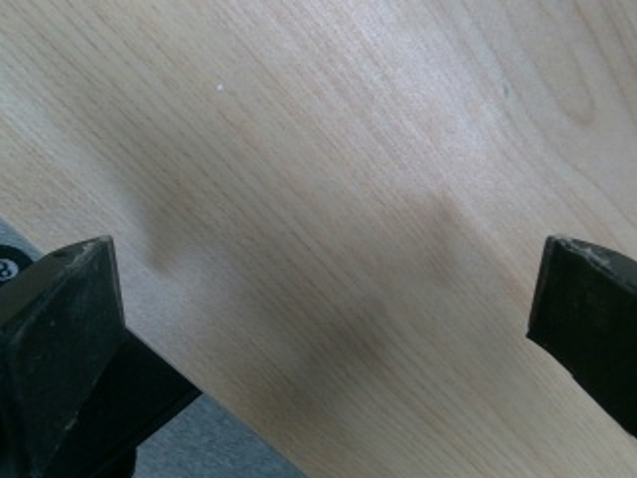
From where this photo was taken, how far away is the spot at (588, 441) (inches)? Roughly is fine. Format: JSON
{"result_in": 5}
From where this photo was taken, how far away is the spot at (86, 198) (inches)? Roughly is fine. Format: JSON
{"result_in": 4}
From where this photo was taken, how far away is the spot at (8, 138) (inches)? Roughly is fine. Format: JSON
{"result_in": 4}
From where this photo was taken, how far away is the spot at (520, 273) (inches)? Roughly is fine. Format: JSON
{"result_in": 5}
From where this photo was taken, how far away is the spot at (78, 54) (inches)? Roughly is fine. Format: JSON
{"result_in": 4}
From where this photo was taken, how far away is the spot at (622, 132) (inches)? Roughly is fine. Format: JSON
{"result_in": 4}
